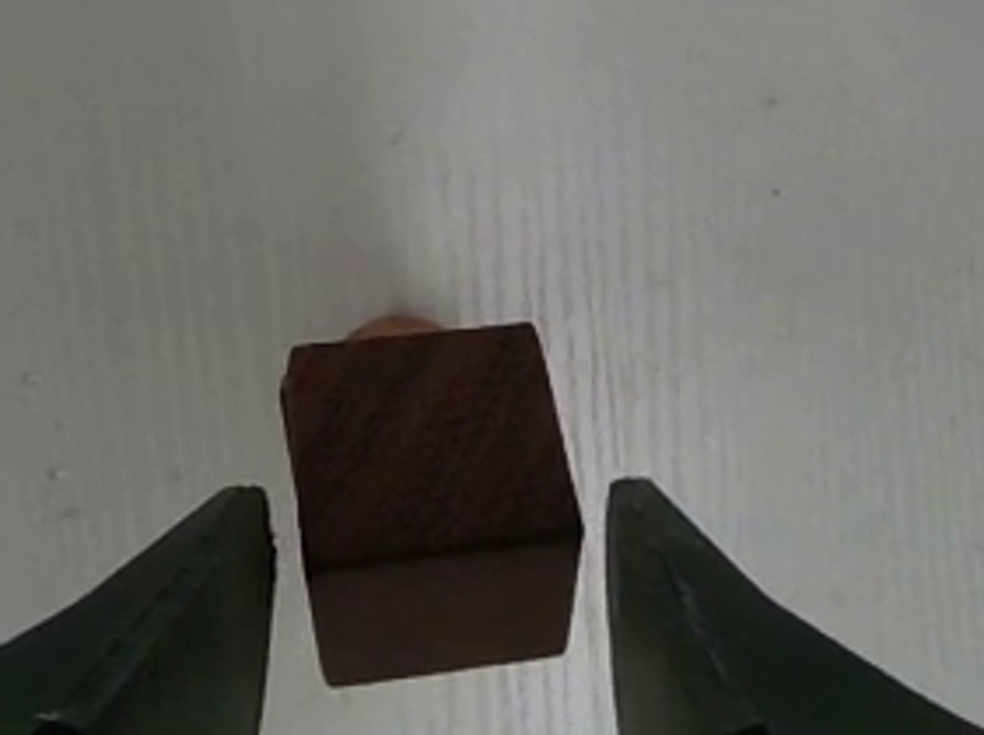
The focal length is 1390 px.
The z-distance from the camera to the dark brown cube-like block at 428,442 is 148 mm.
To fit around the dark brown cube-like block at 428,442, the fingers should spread 29 mm.
